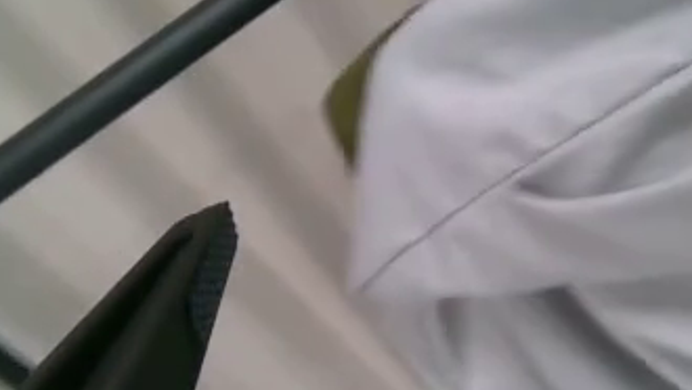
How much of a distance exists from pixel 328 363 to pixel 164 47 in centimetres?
105.0

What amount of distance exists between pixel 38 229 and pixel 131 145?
0.190 meters

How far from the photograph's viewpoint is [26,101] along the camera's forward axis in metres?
1.019

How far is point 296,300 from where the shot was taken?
1287mm

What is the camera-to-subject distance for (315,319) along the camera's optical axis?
131.7 centimetres

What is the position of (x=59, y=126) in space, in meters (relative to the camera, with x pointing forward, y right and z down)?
(0.403, -0.155, -0.036)

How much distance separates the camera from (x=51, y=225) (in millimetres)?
1104

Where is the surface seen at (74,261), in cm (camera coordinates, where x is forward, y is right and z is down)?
(114.1, -42.3, 10.7)

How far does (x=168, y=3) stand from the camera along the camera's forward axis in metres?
1.028

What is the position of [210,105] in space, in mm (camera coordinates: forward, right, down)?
(1102, -203, -135)

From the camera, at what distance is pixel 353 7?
1.103 m

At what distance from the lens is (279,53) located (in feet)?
3.618

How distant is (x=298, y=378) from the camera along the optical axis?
1360 mm

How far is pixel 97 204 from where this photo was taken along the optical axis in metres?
1.110
